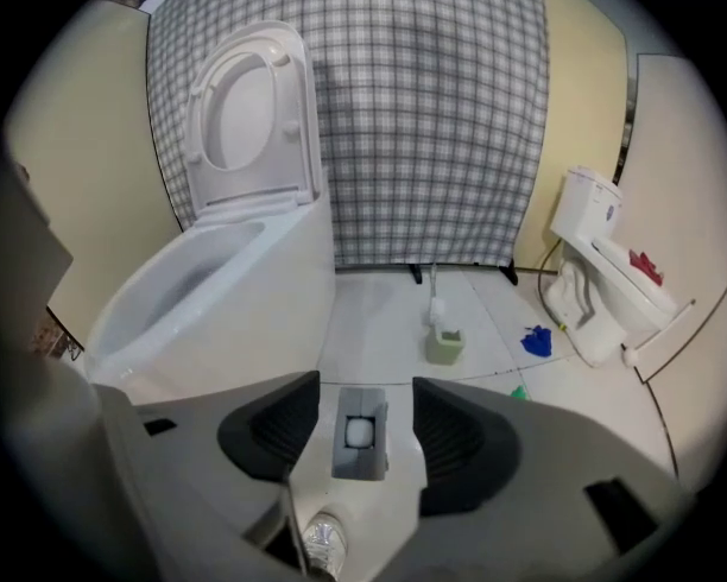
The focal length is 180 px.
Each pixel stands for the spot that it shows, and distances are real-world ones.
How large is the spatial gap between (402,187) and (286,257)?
0.544 metres

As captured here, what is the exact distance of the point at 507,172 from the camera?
1.738ft

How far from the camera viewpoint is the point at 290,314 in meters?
0.327

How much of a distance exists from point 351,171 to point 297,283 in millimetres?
490

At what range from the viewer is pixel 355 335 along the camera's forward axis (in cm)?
61.2

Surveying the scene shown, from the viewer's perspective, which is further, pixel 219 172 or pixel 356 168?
pixel 356 168

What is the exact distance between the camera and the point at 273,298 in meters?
0.265

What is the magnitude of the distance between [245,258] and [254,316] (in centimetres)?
8.1

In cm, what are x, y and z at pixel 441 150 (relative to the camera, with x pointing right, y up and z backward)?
(27.7, 50.4, -51.5)

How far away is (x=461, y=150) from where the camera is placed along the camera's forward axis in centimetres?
50.6

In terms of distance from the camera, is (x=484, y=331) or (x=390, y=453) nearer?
(x=390, y=453)

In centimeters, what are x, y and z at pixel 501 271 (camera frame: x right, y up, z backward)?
(79.5, 11.3, -88.1)

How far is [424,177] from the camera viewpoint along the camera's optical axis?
58.9cm

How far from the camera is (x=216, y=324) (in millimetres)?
157

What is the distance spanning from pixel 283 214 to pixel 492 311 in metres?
0.827

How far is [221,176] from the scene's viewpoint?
0.341 metres
